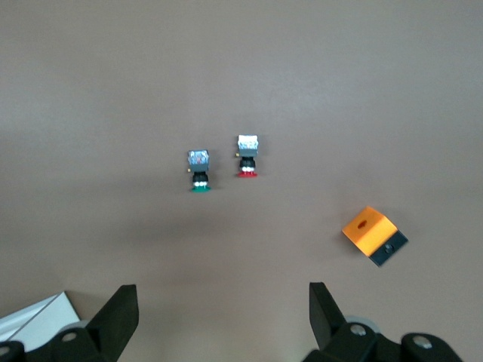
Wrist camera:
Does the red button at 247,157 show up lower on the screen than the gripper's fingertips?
no
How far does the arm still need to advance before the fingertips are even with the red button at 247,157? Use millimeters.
386 mm
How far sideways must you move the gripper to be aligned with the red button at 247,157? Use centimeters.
2.1 cm to the right
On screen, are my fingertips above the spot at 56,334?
yes
